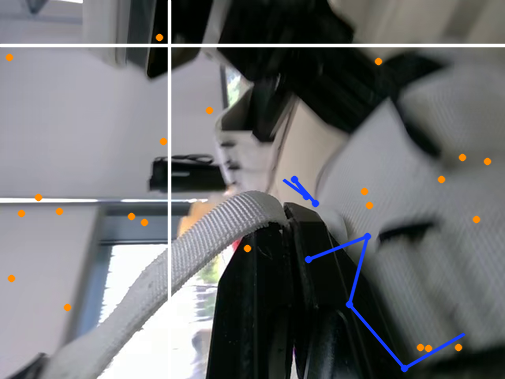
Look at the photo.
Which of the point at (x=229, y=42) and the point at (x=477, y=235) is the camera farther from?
the point at (x=229, y=42)
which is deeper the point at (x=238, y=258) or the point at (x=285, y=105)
the point at (x=285, y=105)
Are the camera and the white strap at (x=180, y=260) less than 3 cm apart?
no
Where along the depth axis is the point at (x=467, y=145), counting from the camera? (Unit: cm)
~7.0 cm
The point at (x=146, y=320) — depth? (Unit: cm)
~6.7 cm
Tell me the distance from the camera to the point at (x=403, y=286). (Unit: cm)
~6.6 cm
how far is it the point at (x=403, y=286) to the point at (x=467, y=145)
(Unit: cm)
~3.5 cm
